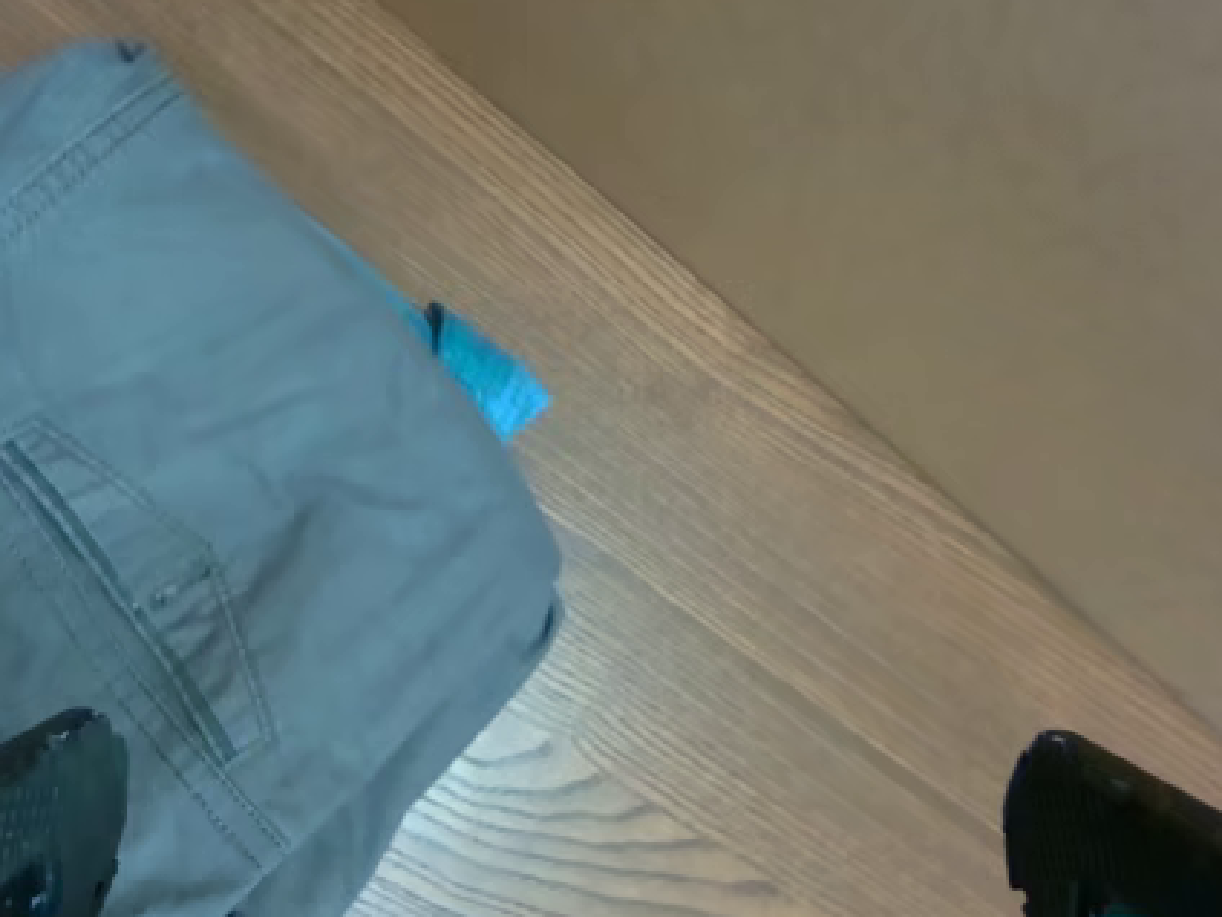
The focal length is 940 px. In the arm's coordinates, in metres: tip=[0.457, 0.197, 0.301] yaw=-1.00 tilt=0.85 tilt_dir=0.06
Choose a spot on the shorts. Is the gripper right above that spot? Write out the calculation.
Shorts: at (53, 488)
Going straight down, the gripper lands at: (204, 703)
Error right in the picture ≈ -0.052 m
Error up in the picture ≈ 0.064 m
Picture right, in the arm's axes = (cos(yaw), sin(yaw)) = (cos(-1.00), sin(-1.00)) = (0.540, -0.841)
Picture up, in the arm's axes = (-sin(yaw), cos(yaw)) = (0.841, 0.540)
Move = error right · picture right + error up · picture up = -0.052 · (0.540, -0.841) + 0.064 · (0.841, 0.540) = (0.026, 0.078) m
New position = tip + move = (0.457, 0.197) + (0.026, 0.078) = (0.483, 0.275) m
Distance to move = √(0.026² + 0.078²) = 0.082 m
Lined up (within 0.02 m)? 0.082 ≥ 0.02, so no
